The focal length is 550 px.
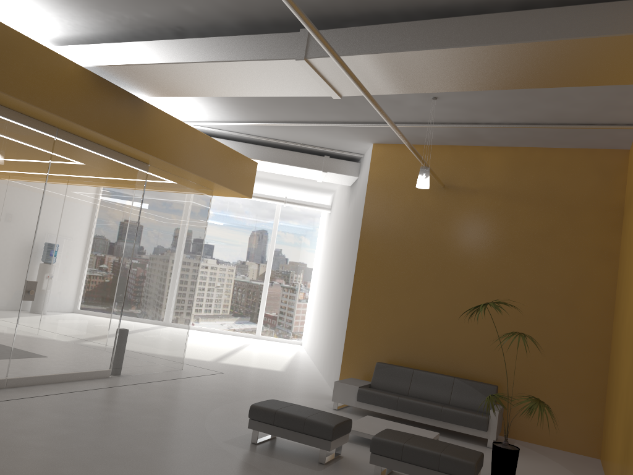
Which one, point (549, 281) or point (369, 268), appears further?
point (369, 268)

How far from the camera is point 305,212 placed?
17790 millimetres

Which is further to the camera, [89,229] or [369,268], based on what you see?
[369,268]

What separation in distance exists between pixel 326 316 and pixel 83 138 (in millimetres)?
6845

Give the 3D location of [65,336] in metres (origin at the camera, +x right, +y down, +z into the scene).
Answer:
(-3.40, 1.34, 7.41)

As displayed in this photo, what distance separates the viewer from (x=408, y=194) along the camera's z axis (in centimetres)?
943

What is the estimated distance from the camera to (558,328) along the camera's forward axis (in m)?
8.18

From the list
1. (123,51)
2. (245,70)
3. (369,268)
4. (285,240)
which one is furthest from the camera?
(285,240)

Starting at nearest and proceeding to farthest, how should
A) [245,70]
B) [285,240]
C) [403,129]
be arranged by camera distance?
[245,70] < [403,129] < [285,240]

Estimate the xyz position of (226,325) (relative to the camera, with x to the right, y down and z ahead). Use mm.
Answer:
(-2826, 2749, 17227)

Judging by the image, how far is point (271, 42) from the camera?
18.8 ft

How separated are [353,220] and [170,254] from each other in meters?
3.58

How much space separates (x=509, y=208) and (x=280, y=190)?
841 centimetres

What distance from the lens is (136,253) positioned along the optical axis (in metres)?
8.46

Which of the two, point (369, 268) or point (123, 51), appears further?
point (369, 268)

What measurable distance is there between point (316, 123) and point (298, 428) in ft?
17.0

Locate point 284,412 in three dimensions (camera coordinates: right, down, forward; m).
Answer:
(-0.34, 1.85, 5.82)

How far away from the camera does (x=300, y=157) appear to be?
10880mm

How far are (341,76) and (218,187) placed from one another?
4382 millimetres

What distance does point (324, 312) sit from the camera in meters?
13.0

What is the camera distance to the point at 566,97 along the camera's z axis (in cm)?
667

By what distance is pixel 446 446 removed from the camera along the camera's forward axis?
536cm

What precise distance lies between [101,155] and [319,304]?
7.78m
